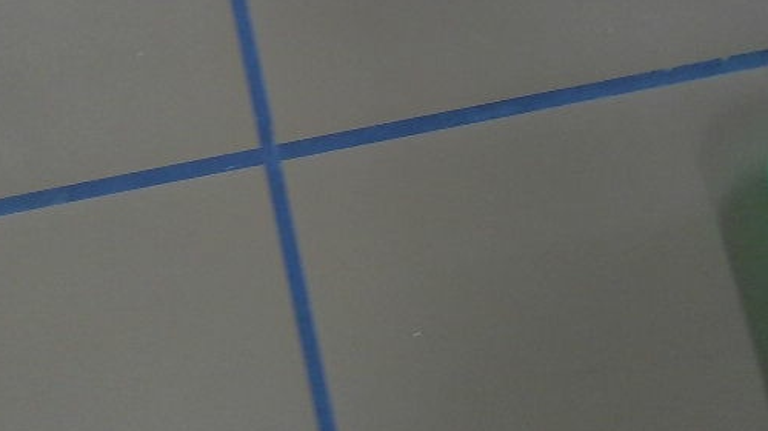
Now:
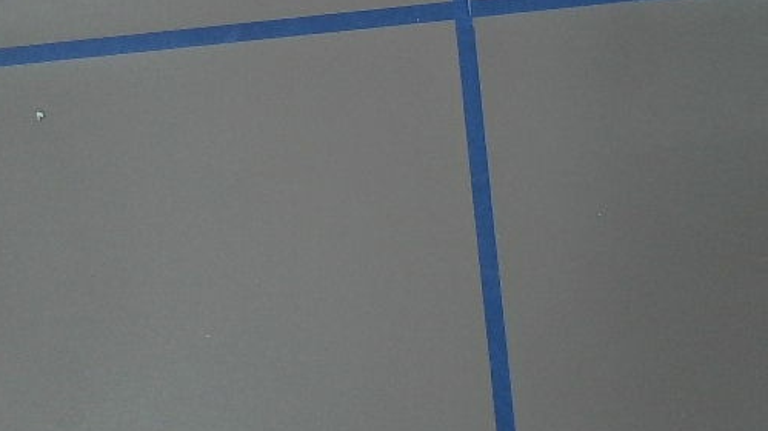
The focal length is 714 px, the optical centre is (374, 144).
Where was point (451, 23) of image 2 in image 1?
[261, 168]
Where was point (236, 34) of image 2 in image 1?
[64, 199]
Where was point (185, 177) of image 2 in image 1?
[27, 340]
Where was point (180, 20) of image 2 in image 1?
[13, 192]
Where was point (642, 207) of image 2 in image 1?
[455, 319]
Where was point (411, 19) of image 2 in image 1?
[225, 167]
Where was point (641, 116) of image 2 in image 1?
[444, 234]
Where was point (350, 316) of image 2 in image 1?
out of view
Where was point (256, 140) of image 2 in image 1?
[90, 297]
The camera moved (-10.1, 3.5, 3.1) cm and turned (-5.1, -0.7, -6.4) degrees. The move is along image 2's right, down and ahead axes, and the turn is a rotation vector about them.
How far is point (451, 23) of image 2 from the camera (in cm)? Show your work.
Same point in image 1: (261, 168)
Lens distortion: small
Corrected for the turn = (261, 168) rotated by (5.1, 0.7, 6.4) degrees = (271, 92)
Shift in x = 271 - 451 = -180 px
Pixels from centre = 271 - 374 = -103 px
Depth = (focal length × move right - pixels from centre × move ahead) / shift = (714 × (-10.1) - (-103) × 3.1) / (-180) = (-7211.4 - (-319.3)) / (-180) = -6892.1 / (-180) = 38.3 cm
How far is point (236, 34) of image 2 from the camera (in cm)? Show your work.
Same point in image 1: (64, 199)
Lens distortion: small
Corrected for the turn = (64, 199) rotated by (5.1, 0.7, 6.4) degrees = (74, 101)
Shift in x = 74 - 236 = -162 px
Pixels from centre = 74 - 374 = -300 px
Depth = (focal length × move right - pixels from centre × move ahead) / shift = (714 × (-10.1) - (-300) × 3.1) / (-162) = (-7211.4 - (-930)) / (-162) = -6281.4 / (-162) = 38.8 cm
